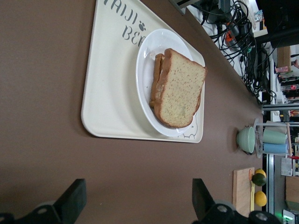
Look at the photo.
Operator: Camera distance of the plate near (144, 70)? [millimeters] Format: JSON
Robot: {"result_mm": 363}
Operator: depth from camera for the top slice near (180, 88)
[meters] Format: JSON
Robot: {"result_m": 0.361}
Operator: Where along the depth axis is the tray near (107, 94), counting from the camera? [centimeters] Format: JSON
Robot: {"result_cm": 29.4}
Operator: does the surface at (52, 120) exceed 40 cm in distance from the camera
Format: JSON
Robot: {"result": false}
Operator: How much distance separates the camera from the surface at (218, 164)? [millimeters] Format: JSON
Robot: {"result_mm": 657}
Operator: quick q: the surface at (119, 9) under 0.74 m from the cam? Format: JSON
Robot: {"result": true}
